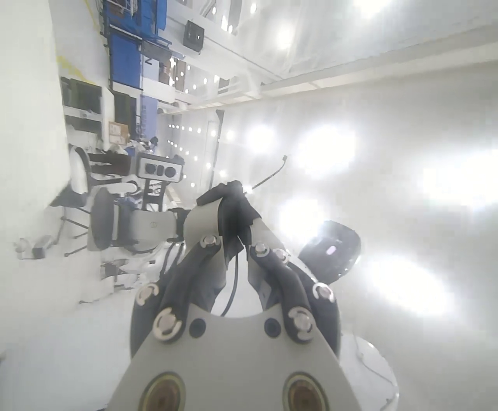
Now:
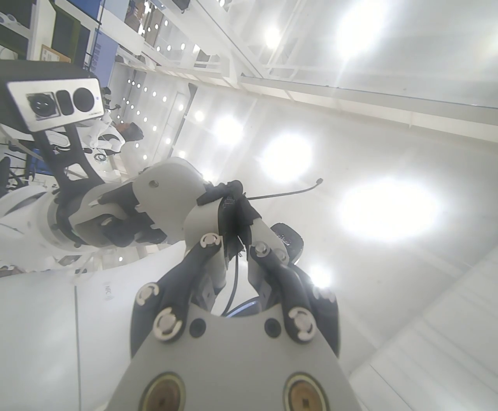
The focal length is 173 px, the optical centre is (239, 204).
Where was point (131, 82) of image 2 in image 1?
[172, 126]
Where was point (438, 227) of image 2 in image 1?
out of view
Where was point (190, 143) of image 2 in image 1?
[228, 161]
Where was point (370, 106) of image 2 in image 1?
[420, 60]
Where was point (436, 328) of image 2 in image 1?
out of view
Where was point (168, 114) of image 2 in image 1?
[204, 142]
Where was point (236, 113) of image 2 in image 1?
[264, 121]
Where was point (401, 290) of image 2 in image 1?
out of view
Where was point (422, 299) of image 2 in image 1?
out of view
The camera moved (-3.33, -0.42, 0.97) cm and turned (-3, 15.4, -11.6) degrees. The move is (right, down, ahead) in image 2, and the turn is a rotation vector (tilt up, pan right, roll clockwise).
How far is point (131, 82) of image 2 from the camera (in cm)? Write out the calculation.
Same point in image 1: (172, 126)
Lens distortion: small
Corrected for the turn = (172, 126) rotated by (3, -15.4, 11.6) degrees = (131, 83)
Disparity in y = 83 - 82 = 1 px, too small to triangulate
Estimated depth ≈ 606.3 cm
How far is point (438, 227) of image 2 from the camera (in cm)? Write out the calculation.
Same point in image 1: out of view, so can't triangulate
Estimated depth ≈ 176.9 cm
